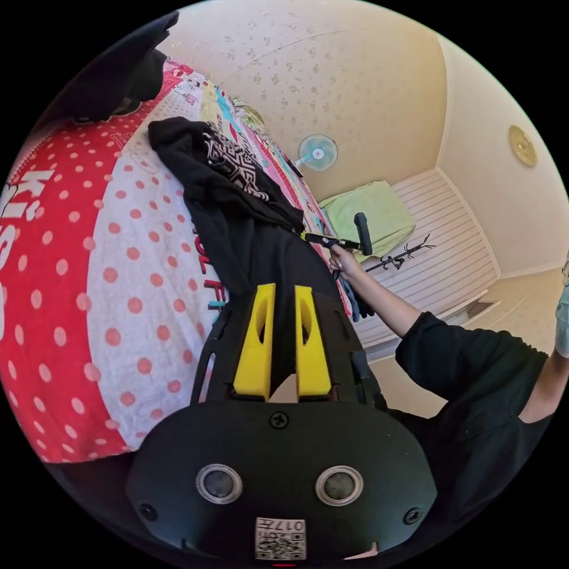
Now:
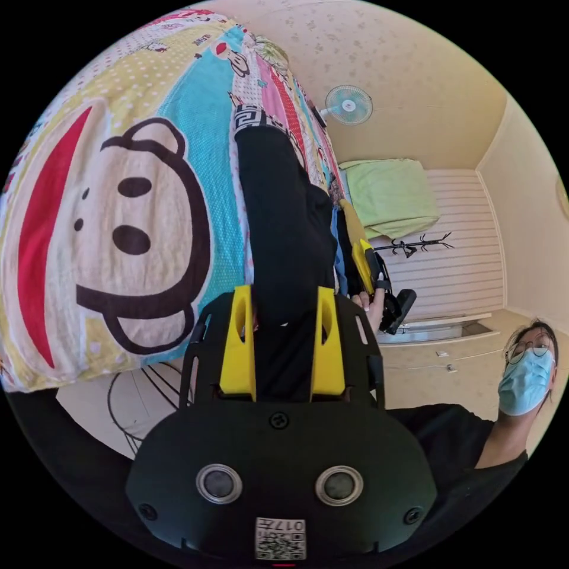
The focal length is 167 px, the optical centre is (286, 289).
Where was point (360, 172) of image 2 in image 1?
[337, 207]
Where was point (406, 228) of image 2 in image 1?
[389, 244]
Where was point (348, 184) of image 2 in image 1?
[330, 220]
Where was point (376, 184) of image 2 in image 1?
[353, 213]
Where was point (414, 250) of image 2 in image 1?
[402, 261]
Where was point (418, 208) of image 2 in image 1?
[395, 223]
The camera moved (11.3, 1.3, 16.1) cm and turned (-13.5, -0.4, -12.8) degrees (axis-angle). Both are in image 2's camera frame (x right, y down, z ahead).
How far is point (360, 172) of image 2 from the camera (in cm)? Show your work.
Match in image 1: (337, 207)
Lens distortion: too large to triangulate
Depth by eye ~ 163.4 cm
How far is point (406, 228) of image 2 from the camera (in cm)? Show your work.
Match in image 1: (389, 244)
Lens distortion: too large to triangulate
Depth by eye ~ 168.0 cm
